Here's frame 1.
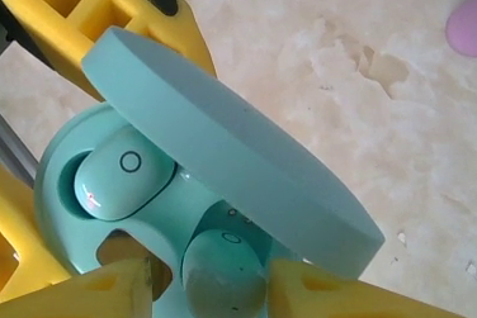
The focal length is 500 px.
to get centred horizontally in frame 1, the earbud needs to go right.
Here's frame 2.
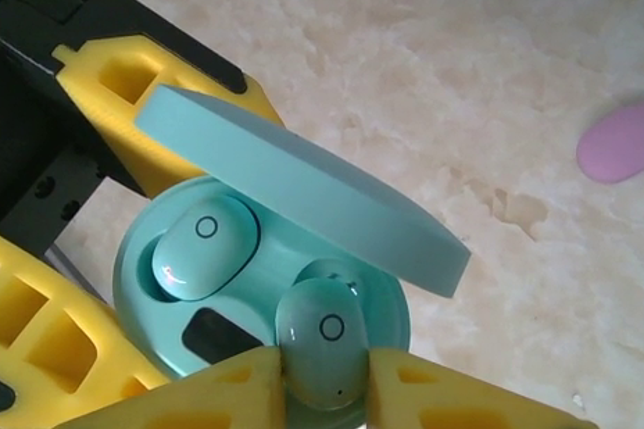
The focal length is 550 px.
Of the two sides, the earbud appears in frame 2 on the left.
